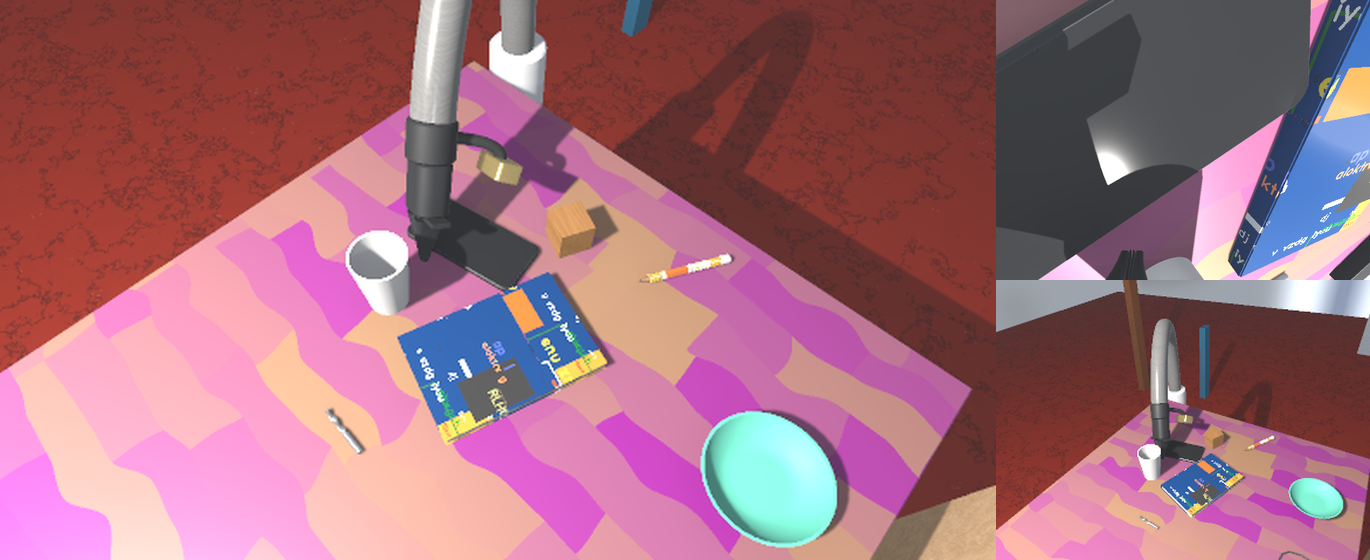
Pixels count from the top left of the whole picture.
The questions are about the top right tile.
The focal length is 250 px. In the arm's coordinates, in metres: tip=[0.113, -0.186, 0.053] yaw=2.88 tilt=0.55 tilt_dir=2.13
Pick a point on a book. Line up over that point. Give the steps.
Book: at (1332, 136)
Where the gripper would land: (1125, 239)
Error right in the picture ~ 0.108 m
Error up in the picture ~ 0.044 m
Picture right, in the arm's axes = (cos(yaw), sin(yaw)) = (cos(2.88), sin(2.88)) = (-0.966, 0.259)
Picture up, in the arm's axes = (-sin(yaw), cos(yaw)) = (-0.259, -0.966)
Move = error right * picture right + error up * picture up = 0.108 * (-0.966, 0.259) + 0.044 * (-0.259, -0.966) = (-0.116, -0.015) m
Target = tip + move = (0.113, -0.186) + (-0.116, -0.015) = (-0.003, -0.201) m
Length of the move = sqrt((-0.116)**2 + (-0.015)**2) = 0.117 m
Lined up before moving (within 0.02 m)? 0.117 >= 0.02, so no
